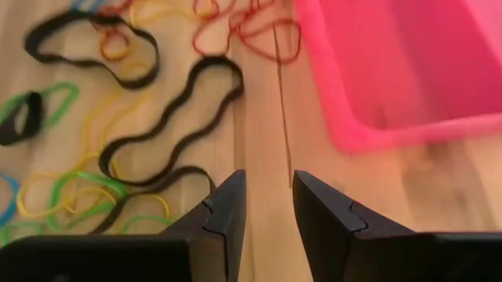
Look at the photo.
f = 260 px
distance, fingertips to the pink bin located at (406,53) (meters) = 0.211
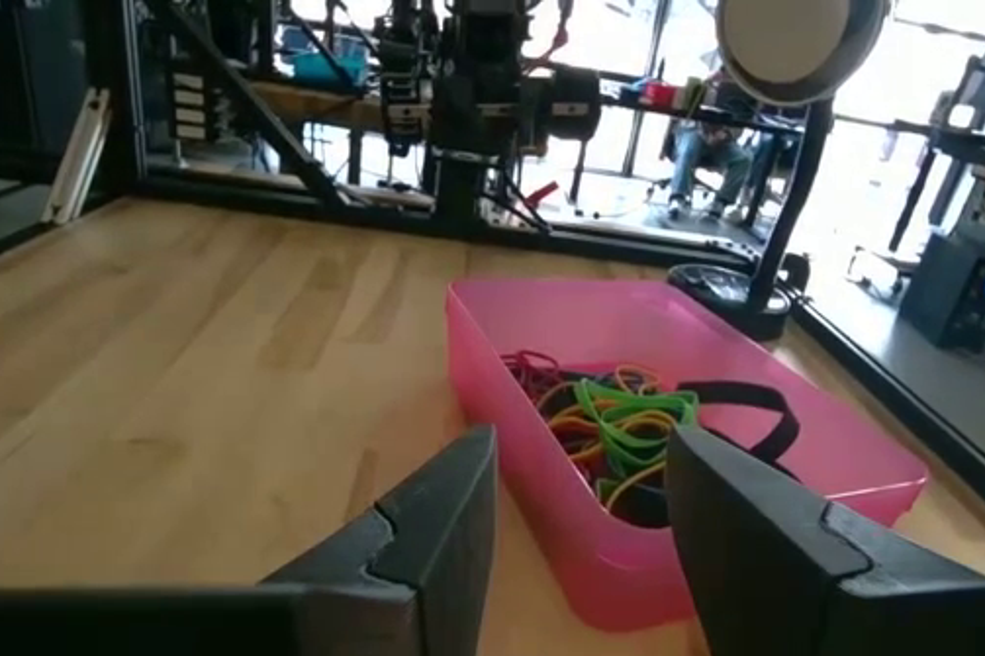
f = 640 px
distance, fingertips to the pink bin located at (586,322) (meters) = 0.386
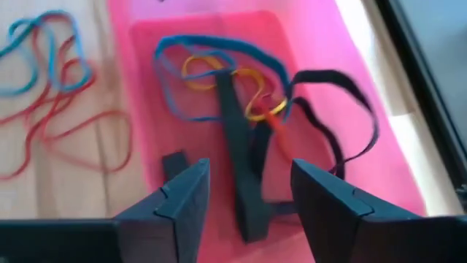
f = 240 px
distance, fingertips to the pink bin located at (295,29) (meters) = 0.224
